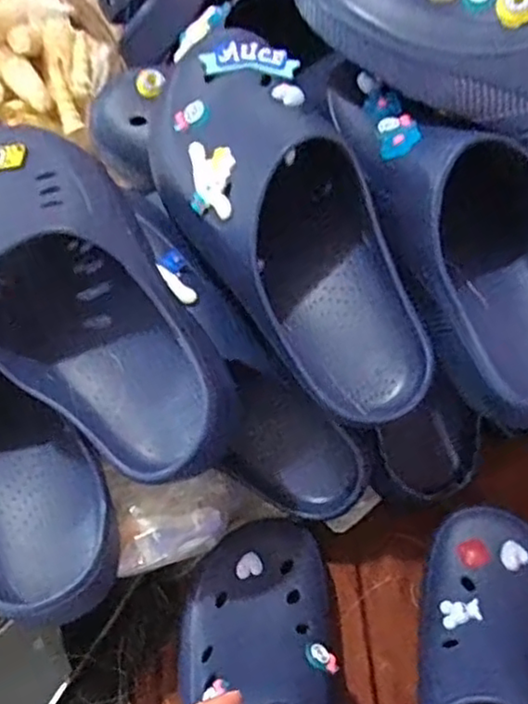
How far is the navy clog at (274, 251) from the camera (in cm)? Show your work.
Edges: (184, 54), (399, 419)
True size ≈ 27.2 cm
Size in the image = √((399 − 184)² + (419 − 54)²) = 424 px
Focal length ≈ 670 px
Depth = focal length × true size ÷ size in the image = 670 × 27.2 ÷ 424 = 43.0 cm
